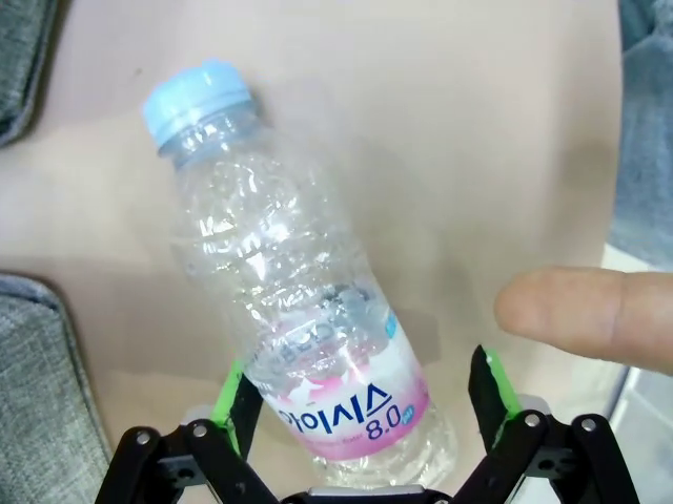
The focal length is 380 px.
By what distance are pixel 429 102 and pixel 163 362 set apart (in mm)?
147

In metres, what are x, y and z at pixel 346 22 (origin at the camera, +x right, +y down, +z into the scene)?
(0.004, -0.085, 0.120)

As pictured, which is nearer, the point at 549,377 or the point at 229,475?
the point at 229,475

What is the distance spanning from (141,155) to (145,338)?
0.243ft

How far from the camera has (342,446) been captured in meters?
0.103

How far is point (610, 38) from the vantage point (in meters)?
0.120

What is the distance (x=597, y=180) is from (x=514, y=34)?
0.070 meters

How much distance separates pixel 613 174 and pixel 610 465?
125mm

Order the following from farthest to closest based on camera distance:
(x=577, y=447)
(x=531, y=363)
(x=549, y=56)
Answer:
(x=531, y=363) → (x=549, y=56) → (x=577, y=447)

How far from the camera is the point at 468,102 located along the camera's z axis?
0.128 m

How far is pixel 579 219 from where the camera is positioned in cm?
14.0

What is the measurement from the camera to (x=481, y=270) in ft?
0.470

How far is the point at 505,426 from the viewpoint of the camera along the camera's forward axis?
9.4cm

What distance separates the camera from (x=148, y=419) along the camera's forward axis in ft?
0.513

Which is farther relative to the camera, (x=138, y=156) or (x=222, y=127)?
(x=138, y=156)

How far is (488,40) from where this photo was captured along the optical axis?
4.79 inches

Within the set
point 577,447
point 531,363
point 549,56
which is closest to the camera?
point 577,447

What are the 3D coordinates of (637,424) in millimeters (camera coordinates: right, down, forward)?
(1357, 737, 1219)

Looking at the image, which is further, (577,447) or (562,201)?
(562,201)

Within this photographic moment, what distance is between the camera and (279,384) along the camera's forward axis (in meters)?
0.102

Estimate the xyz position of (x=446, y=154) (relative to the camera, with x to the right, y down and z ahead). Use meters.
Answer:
(0.041, -0.038, 0.132)

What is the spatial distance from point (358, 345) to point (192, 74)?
0.084m

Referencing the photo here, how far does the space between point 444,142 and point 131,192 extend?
0.118 m
